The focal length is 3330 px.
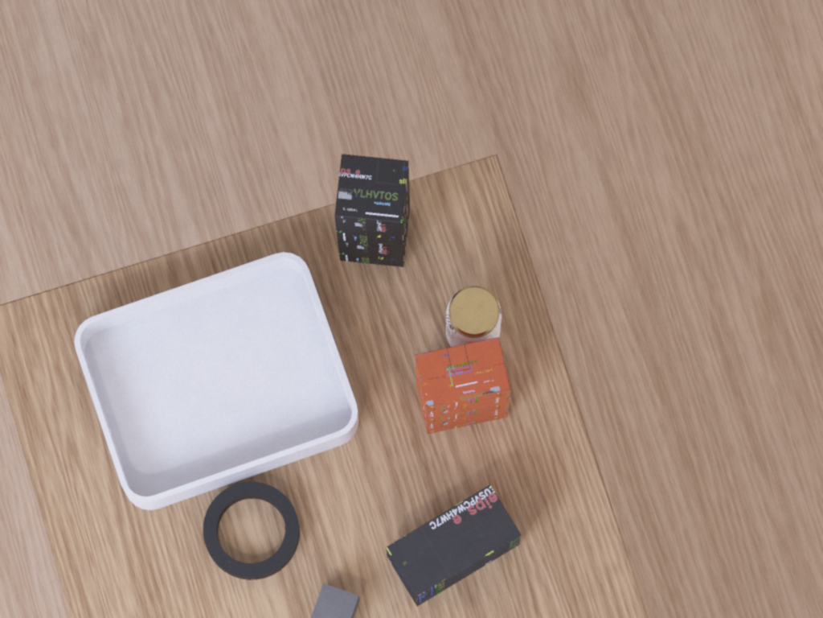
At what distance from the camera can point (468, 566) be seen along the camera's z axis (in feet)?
11.90

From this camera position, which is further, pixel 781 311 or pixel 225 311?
pixel 781 311

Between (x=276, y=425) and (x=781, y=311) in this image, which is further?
(x=781, y=311)

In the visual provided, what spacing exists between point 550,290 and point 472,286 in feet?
2.99

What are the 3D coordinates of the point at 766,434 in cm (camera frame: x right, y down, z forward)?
(48.0, 17.0, 450.9)

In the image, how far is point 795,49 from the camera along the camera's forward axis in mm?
4624

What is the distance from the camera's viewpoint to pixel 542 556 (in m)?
3.70

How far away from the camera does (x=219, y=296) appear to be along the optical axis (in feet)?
12.36

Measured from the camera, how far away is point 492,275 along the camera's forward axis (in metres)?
3.77

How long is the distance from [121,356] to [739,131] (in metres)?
1.19

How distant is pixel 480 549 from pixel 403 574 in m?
0.09

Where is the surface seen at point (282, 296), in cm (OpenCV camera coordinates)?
(-14.6, -1.4, 376.5)

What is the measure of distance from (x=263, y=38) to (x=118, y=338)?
3.200ft

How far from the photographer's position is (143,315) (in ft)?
12.34

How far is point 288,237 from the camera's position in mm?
3783

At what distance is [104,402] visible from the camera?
147.27 inches
